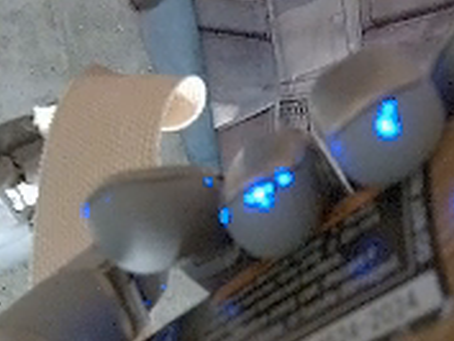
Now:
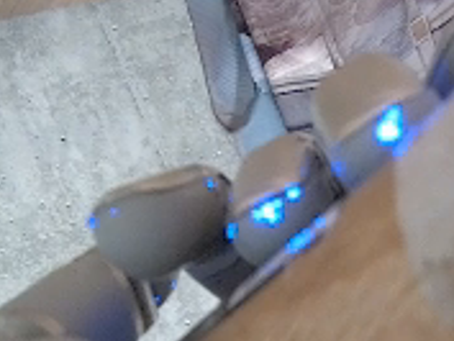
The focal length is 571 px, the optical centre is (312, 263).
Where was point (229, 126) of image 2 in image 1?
[136, 3]
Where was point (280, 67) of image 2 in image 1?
out of view
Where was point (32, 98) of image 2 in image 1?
out of view
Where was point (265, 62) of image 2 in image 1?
out of view
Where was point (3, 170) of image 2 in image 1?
out of view
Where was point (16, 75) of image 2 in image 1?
out of view
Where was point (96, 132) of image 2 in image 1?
out of view
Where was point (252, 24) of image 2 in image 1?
out of view
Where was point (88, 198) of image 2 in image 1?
out of view
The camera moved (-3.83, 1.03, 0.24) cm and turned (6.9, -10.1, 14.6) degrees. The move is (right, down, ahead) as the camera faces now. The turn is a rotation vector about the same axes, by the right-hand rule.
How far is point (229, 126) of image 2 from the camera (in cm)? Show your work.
In image 1: (136, 3)
Lens distortion: small, but non-square pixels can throw off triangulation
Depth ≈ 92.0 cm
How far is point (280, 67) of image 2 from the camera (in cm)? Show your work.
In image 1: out of view, so can't triangulate
Depth ≈ 87.6 cm
